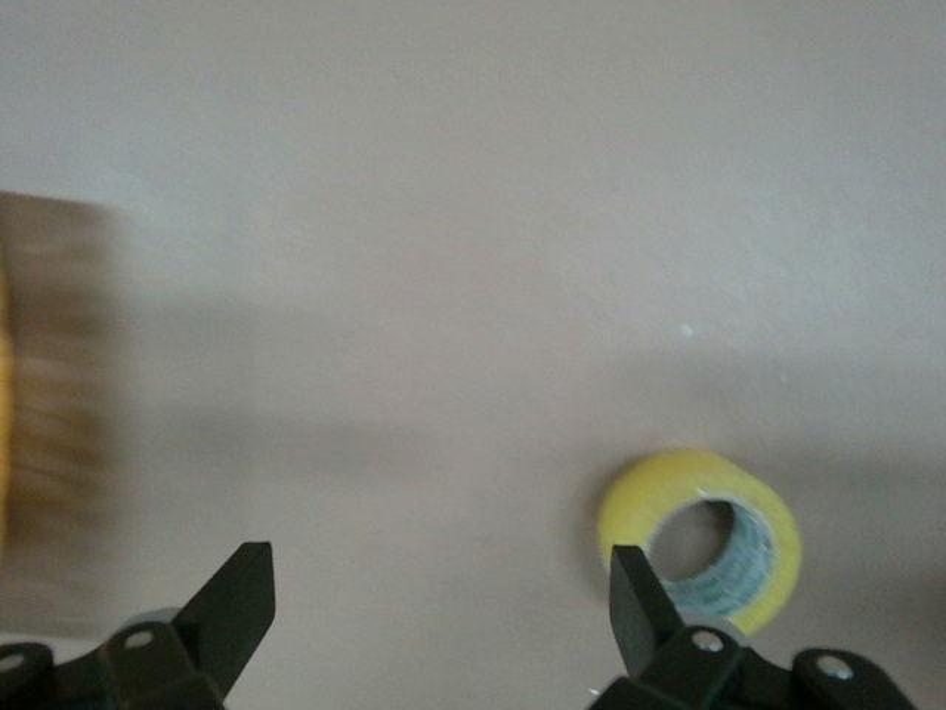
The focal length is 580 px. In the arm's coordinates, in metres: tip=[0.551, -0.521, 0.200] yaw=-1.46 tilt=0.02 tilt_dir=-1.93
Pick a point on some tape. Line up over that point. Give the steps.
Tape: pixel (747, 585)
Spot straight below the gripper: (455, 426)
Gap right in the picture ≈ 0.173 m
Gap up in the picture ≈ -0.091 m
Picture right, in the arm's axes = (cos(yaw), sin(yaw)) = (cos(-1.46), sin(-1.46)) = (0.111, -0.994)
Picture up, in the arm's axes = (-sin(yaw), cos(yaw)) = (0.994, 0.111)
Move = gap right · picture right + gap up · picture up = 0.173 · (0.111, -0.994) + (-0.091) · (0.994, 0.111) = (-0.071, -0.182) m
New position = tip + move = (0.551, -0.521) + (-0.071, -0.182) = (0.480, -0.703) m
Distance to move = √((-0.071)² + (-0.182)²) = 0.195 m
Lined up before moving (within 0.02 m)? 0.195 ≥ 0.02, so no
